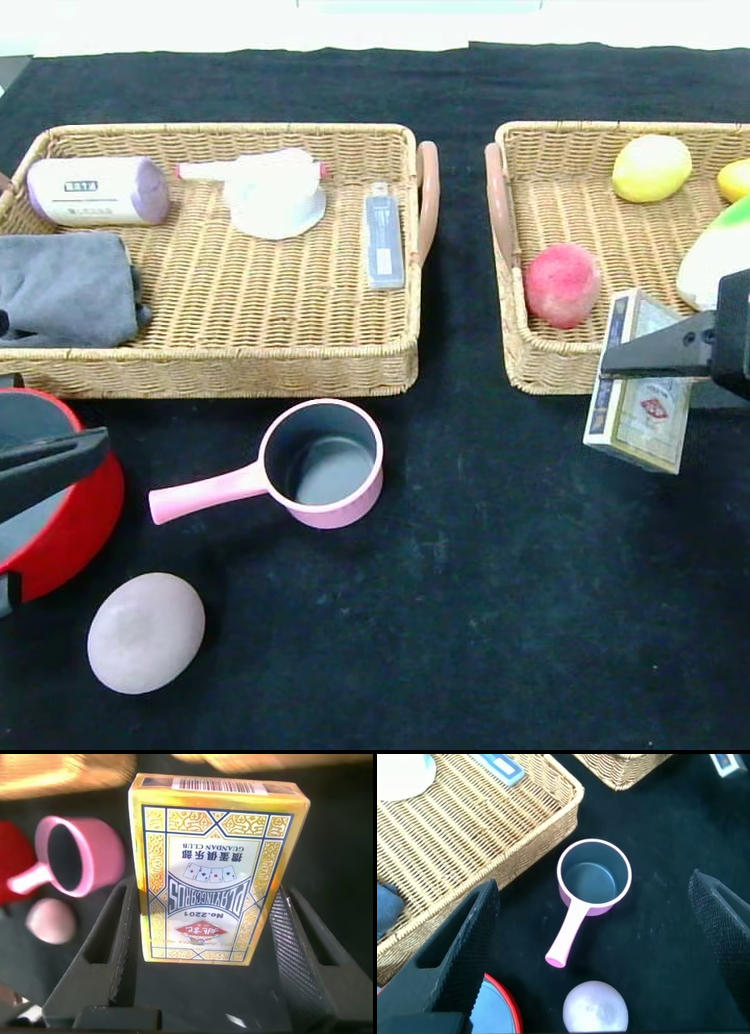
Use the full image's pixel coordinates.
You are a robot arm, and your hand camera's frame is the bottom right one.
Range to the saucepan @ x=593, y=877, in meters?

Approximately 0.345 m.

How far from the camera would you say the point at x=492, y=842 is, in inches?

Approximately 13.9 in.

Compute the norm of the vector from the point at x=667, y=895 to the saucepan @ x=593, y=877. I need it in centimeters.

Approximately 10.3 cm.

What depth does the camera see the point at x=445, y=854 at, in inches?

Approximately 13.5 in.

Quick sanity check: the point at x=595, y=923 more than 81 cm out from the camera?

No.

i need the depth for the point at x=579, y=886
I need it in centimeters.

Approximately 34.0 cm.

